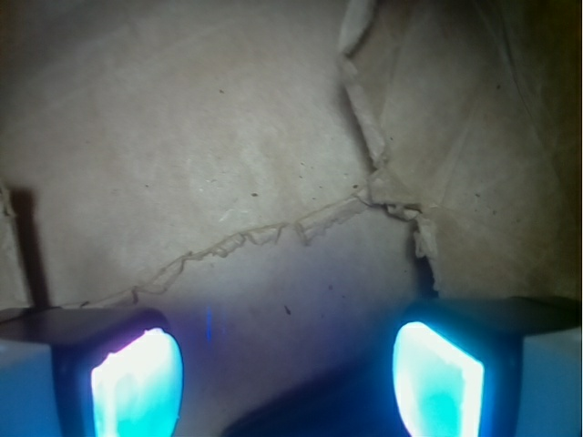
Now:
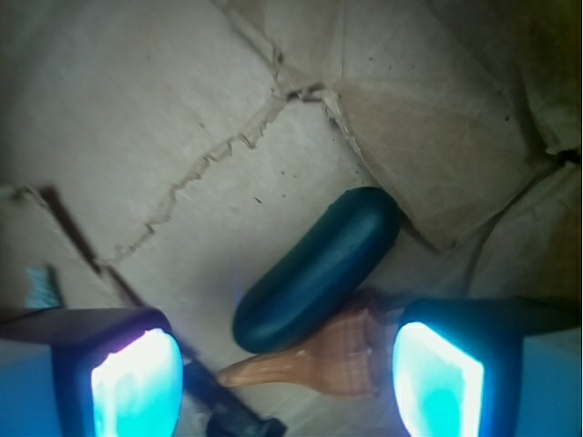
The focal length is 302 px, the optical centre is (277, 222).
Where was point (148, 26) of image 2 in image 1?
[236, 54]
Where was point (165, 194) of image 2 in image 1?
[172, 259]
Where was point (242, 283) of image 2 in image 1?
[228, 408]
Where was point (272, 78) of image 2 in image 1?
[361, 173]
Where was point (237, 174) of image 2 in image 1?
[274, 269]
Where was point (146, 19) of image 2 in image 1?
[236, 44]
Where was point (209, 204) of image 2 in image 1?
[225, 293]
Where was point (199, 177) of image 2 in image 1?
[224, 254]
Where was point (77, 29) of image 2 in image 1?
[148, 19]
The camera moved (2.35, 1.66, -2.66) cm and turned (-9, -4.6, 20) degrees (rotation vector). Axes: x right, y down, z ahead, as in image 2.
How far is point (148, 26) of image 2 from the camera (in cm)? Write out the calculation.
Match in image 1: (236, 54)
Lens distortion: too large to triangulate
Estimated depth: about 10.5 cm
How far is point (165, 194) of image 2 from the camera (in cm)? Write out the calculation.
Match in image 1: (172, 259)
Lens distortion: small
With the camera's turn undone = (172, 259) rotated by (9, 4.6, -20) degrees = (210, 240)
Disparity in y = 240 - 194 = 46 px
Pixels from centre = 240 - 222 = 18 px
Depth = (focal length * move down - pixels from centre * move ahead) / disparity = (302 * 1.66 - 18 * (-2.66)) / 46 = (501.32 - (-47.88)) / 46 = 549.2 / 46 = 11.9 cm
